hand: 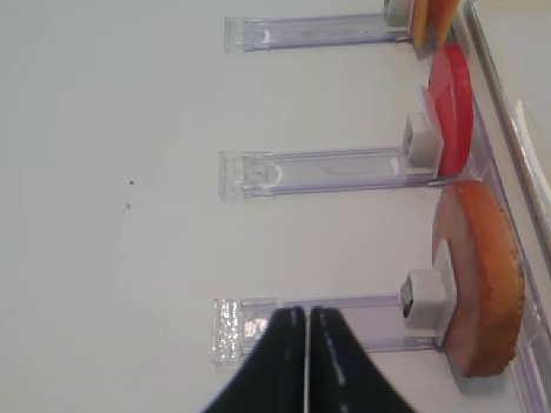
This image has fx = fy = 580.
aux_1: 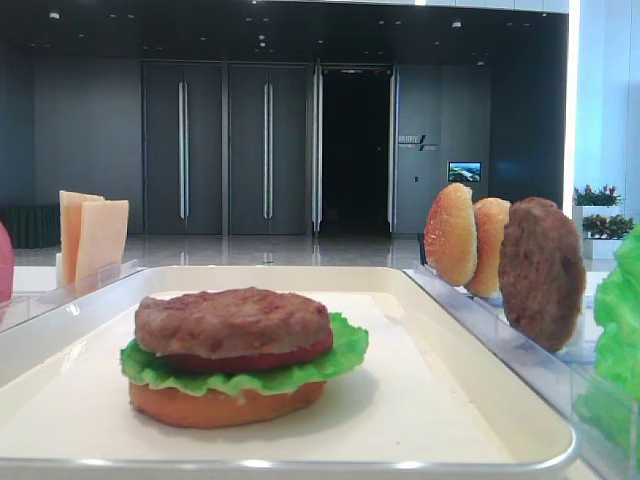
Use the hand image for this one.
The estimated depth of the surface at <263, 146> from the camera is 17.0 inches.
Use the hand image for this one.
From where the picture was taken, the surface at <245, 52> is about 19.6 inches away.
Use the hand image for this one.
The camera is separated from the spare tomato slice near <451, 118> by 13.7 inches.
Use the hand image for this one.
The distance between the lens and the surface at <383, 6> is 19.1 inches.
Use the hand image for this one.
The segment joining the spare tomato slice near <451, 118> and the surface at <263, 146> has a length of 5.7 inches.
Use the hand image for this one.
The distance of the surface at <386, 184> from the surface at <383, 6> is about 7.0 inches.
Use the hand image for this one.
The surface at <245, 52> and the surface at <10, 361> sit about 11.7 inches from each other.
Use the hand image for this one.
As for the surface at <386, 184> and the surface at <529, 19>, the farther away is the surface at <529, 19>.
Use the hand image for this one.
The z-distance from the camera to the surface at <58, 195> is 16.8 inches.
